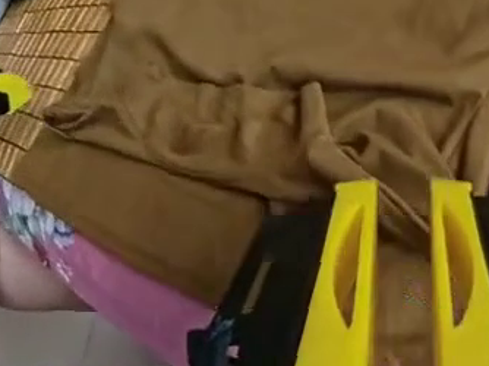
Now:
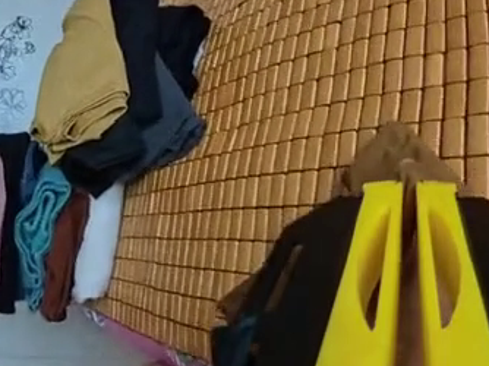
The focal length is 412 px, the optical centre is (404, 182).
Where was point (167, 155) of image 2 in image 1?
out of view
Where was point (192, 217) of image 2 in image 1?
[48, 36]
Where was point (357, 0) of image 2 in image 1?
out of view
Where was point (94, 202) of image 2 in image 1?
out of view
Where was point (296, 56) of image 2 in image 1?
out of view
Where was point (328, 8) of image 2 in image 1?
out of view
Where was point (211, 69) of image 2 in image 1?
out of view
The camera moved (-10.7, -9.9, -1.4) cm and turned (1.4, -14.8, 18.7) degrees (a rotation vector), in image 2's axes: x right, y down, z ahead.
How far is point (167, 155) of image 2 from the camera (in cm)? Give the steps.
Match in image 1: out of view, so can't triangulate
Estimated depth ~ 67.9 cm
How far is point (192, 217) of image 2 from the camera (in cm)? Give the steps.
Match in image 1: (48, 36)
Lens distortion: too large to triangulate
Estimated depth ~ 61.3 cm
